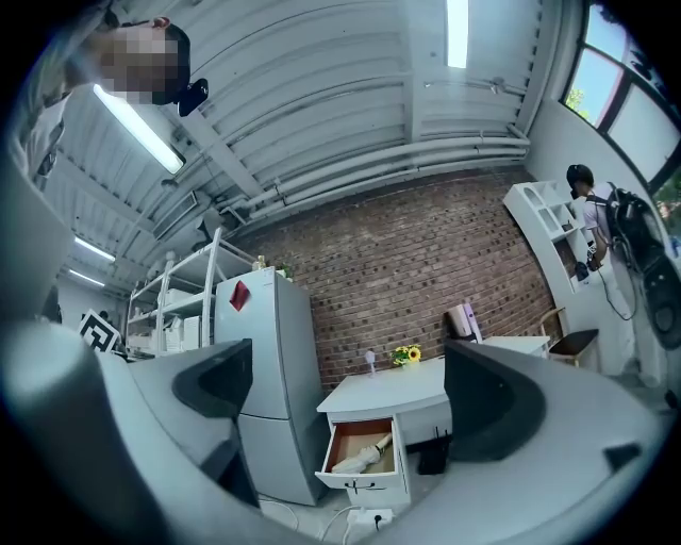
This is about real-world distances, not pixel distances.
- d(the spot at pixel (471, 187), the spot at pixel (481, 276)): 1.20 meters
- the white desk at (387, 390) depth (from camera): 0.70 meters
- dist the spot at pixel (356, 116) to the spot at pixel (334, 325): 2.20 meters
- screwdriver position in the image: no screwdriver visible
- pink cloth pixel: pink cloth not visible
